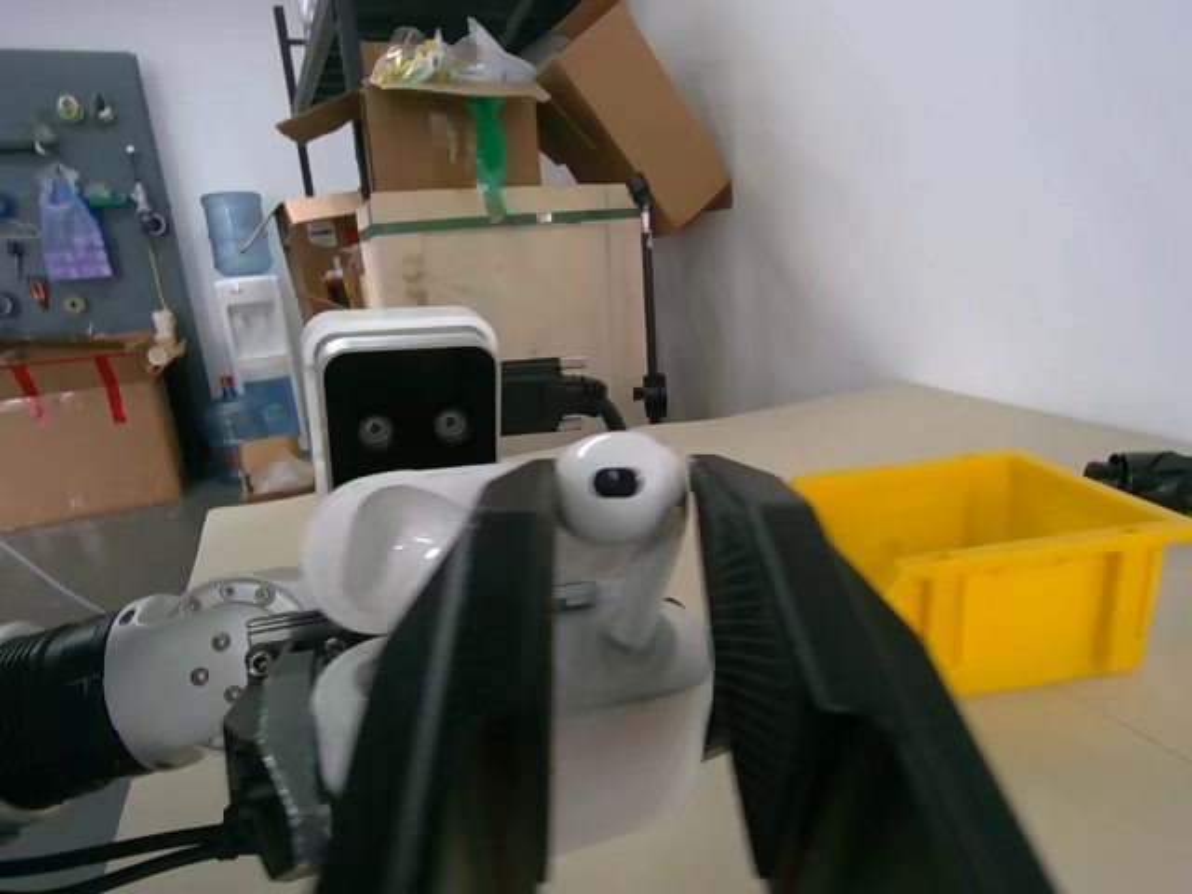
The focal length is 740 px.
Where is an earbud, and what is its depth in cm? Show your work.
Location: (623, 479)
Endpoints: (622, 433), (622, 542)
Size in the image = 542 − 433 = 109 px
True size ≈ 1.5 cm
Distance = focal length × true size ÷ size in the image = 740 × 1.5 ÷ 109 = 10.2 cm
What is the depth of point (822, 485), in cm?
42.2
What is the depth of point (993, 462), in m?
0.435
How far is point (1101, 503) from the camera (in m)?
0.378
